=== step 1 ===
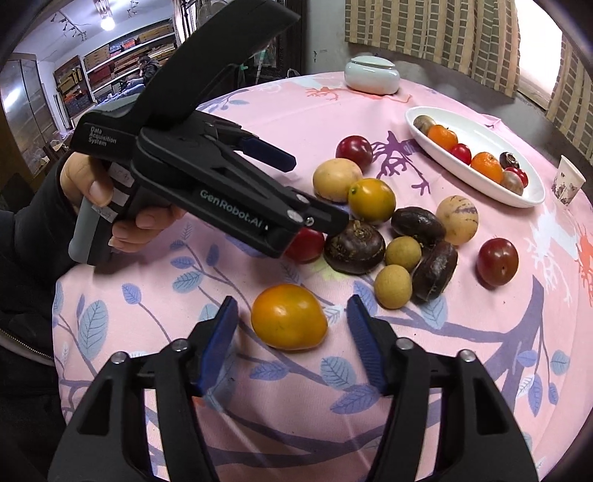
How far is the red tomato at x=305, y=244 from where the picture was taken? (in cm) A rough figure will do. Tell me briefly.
15cm, roughly.
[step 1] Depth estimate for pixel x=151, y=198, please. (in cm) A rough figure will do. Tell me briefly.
12cm from the camera.
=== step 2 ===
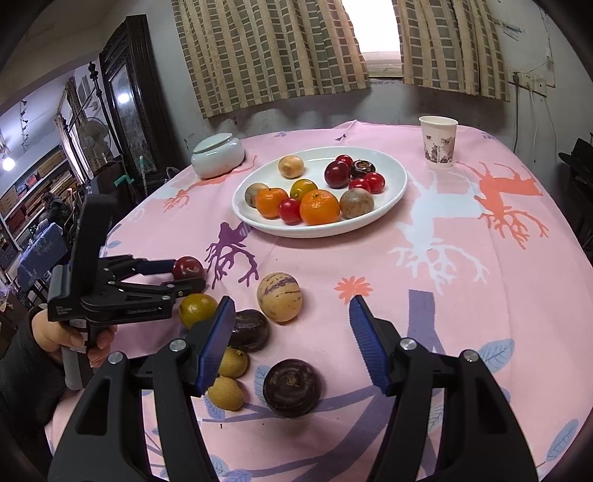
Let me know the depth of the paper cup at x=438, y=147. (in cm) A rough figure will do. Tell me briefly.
Roughly 30cm from the viewpoint.
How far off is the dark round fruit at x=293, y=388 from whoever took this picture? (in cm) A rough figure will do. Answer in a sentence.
It's about 13cm away.
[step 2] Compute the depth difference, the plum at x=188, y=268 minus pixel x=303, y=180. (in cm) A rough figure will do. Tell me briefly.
-6cm.
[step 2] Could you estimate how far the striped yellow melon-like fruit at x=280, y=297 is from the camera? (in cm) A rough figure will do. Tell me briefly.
17cm from the camera.
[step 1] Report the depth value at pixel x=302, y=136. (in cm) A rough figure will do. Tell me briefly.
Close to 28cm.
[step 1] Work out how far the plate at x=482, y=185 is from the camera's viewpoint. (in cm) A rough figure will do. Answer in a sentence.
It's roughly 18cm from the lens.
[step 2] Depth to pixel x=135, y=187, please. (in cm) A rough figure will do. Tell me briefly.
148cm, roughly.
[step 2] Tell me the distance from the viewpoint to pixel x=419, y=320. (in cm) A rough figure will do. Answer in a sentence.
I'd estimate 16cm.
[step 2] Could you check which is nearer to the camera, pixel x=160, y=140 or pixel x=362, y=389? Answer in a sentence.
Pixel x=362, y=389 is nearer.
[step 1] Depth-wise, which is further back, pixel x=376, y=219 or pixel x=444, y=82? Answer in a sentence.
Pixel x=444, y=82 is more distant.
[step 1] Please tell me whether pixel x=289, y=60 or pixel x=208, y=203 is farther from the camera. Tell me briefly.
Pixel x=289, y=60.
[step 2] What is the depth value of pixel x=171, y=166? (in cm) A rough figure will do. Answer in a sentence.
It's roughly 135cm from the lens.
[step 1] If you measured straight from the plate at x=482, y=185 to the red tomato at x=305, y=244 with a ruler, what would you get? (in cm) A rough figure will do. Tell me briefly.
Just about 21cm.
